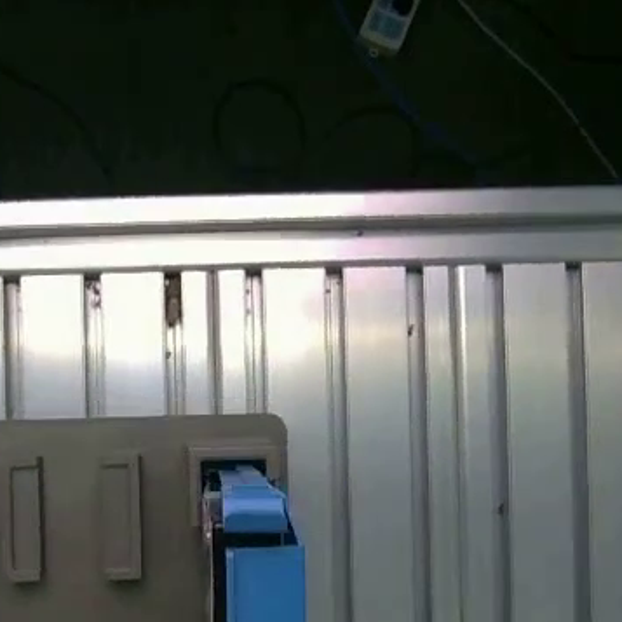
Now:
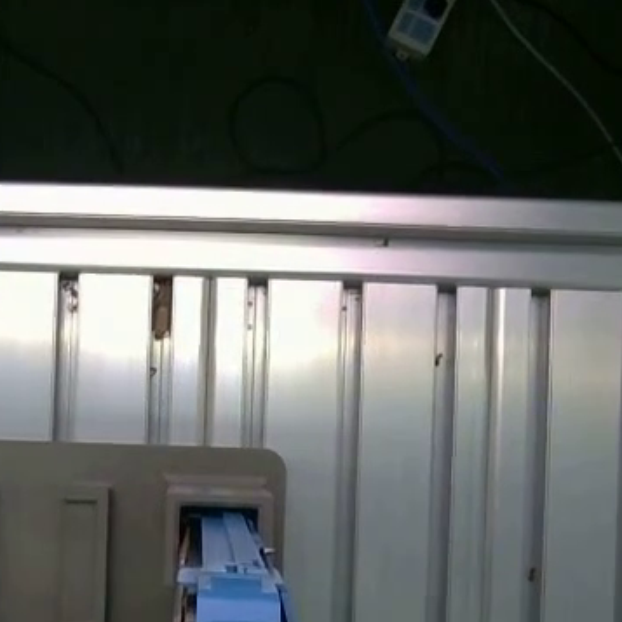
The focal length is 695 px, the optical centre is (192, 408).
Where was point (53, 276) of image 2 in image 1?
[78, 277]
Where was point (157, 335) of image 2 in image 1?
[170, 323]
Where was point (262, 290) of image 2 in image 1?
[257, 279]
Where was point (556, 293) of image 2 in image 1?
[507, 267]
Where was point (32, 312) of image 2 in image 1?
[62, 310]
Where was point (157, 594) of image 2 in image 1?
[186, 535]
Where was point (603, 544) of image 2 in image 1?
[560, 478]
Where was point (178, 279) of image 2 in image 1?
[185, 274]
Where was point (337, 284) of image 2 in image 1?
[320, 271]
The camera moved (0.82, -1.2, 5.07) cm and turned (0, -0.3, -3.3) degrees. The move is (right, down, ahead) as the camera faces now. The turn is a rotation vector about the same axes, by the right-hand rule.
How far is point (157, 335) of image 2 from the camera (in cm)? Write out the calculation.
Same point in image 1: (170, 323)
Lens distortion: small
With the camera's turn undone = (170, 323) rotated by (0, 0.3, 3.3) degrees = (179, 322)
Parallax in x = 179 - 157 = 22 px
Pixels from centre = 179 - 192 = -13 px
Depth = (focal length * move right - pixels from centre * move ahead) / parallax = (695 * 0.82 - (-13) * 5.07) / 22 = (569.9 - (-65.91)) / 22 = 635.81 / 22 = 28.9 cm
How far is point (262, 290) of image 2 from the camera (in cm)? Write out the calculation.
Same point in image 1: (257, 279)
Lens distortion: small
With the camera's turn undone = (257, 279) rotated by (0, 0.3, 3.3) degrees = (268, 283)
Parallax in y = 283 - 290 = -7 px, too small to triangulate
Depth by eye: about 29.4 cm
